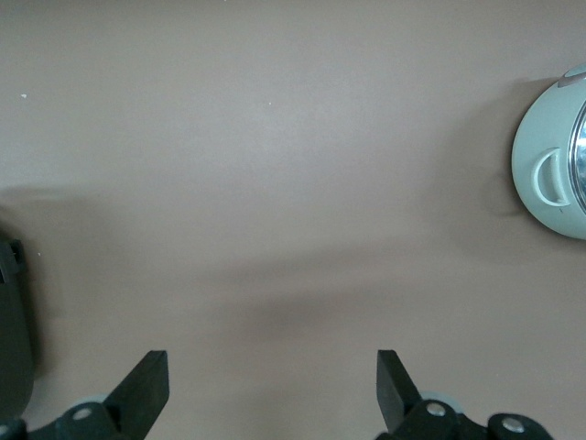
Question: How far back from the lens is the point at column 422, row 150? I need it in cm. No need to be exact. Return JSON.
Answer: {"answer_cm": 54}

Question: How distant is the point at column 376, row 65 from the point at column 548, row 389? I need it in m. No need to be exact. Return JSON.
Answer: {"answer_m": 0.59}

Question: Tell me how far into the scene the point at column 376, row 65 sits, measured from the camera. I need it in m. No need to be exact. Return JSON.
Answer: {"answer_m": 0.52}

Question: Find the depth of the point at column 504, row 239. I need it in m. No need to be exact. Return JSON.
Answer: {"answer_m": 0.55}

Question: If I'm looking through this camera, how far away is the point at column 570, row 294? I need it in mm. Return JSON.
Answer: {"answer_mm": 565}

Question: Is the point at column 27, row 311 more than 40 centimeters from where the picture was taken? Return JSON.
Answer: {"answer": true}

